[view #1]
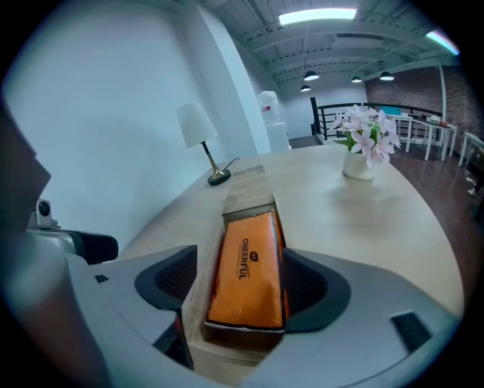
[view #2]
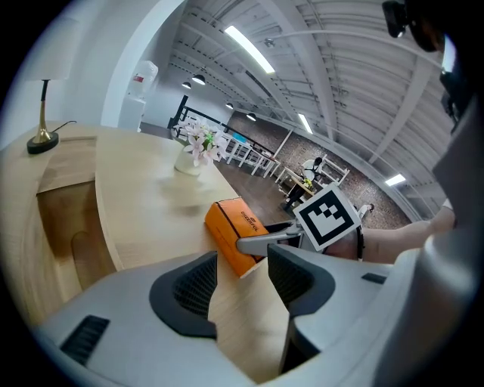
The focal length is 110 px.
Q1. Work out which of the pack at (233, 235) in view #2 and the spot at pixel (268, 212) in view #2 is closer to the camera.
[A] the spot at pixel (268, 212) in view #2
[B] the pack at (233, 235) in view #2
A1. [B]

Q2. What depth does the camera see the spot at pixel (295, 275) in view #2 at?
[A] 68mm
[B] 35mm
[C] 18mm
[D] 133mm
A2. [A]

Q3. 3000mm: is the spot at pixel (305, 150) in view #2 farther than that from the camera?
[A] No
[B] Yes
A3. [B]

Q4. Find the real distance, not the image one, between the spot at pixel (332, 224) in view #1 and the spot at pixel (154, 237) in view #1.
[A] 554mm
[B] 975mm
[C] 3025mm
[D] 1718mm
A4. [A]

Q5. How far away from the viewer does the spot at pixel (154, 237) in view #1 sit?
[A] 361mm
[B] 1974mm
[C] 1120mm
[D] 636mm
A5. [A]

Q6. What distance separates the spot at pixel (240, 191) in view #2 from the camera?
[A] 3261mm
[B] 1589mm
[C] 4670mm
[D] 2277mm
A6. [D]

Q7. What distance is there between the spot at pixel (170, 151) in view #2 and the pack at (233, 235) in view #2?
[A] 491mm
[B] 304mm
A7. [A]

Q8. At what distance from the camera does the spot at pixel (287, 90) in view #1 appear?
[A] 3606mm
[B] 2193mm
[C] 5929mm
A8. [A]

